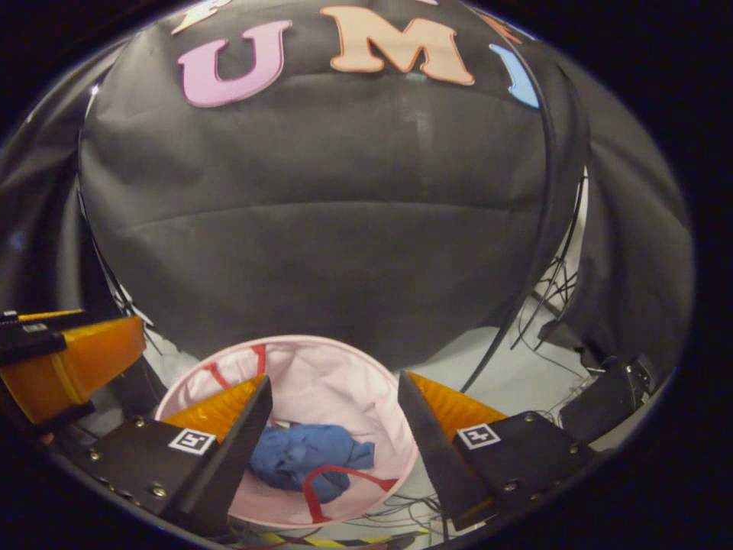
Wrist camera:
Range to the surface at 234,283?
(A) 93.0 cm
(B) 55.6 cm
(B)
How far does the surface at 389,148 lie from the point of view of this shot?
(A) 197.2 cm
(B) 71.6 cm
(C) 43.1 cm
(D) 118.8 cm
(C)
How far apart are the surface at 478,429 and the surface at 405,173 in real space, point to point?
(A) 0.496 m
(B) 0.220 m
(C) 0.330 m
(A)
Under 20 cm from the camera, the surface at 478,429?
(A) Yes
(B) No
(A)
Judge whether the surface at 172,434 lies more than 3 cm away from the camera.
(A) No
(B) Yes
(B)
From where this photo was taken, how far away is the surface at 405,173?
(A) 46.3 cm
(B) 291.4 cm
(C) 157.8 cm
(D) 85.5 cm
(A)
